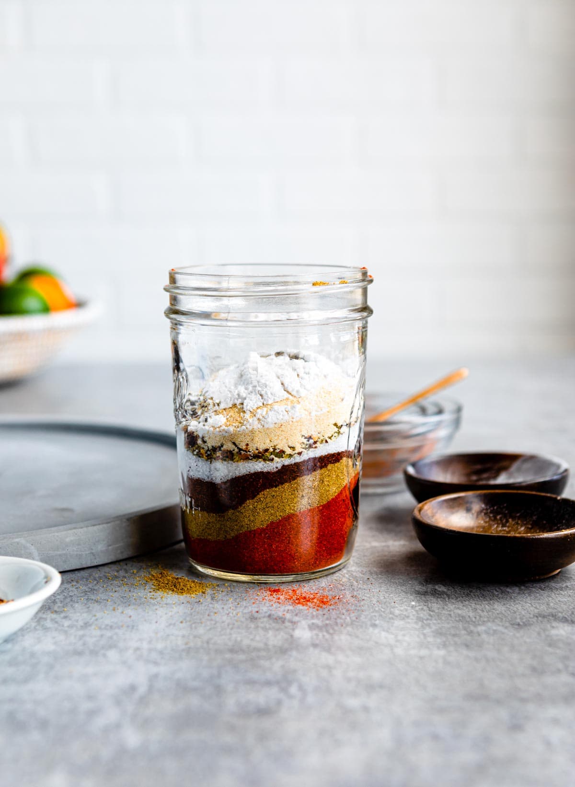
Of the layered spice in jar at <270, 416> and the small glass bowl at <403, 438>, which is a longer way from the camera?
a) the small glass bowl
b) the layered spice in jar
a)
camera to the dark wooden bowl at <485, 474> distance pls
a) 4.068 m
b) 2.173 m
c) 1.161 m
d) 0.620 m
d)
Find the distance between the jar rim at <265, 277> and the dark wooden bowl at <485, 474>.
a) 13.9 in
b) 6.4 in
b)
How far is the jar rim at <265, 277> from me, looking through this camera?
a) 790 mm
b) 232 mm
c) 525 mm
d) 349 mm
c)
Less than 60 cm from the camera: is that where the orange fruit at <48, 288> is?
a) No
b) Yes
a)
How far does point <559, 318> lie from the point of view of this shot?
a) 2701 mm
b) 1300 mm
b)
